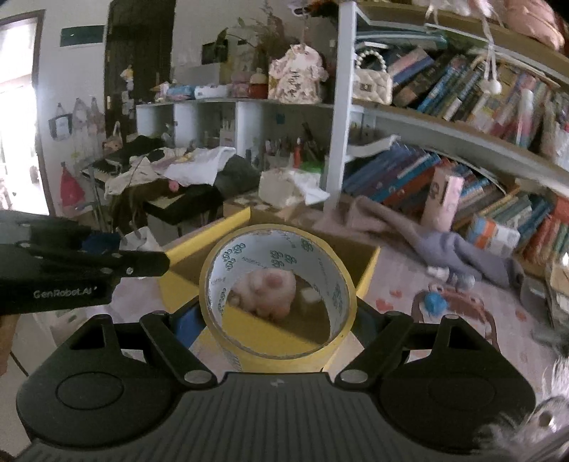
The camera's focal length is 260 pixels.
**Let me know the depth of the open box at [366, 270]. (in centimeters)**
approximately 32.0 cm

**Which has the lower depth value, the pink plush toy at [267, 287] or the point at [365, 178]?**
the pink plush toy at [267, 287]

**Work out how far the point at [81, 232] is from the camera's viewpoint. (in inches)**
approximately 6.4 in

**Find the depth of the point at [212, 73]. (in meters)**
approximately 1.076 m

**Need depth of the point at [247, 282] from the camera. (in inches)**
approximately 15.1 in

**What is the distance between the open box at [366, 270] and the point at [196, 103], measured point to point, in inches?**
approximately 45.6 in

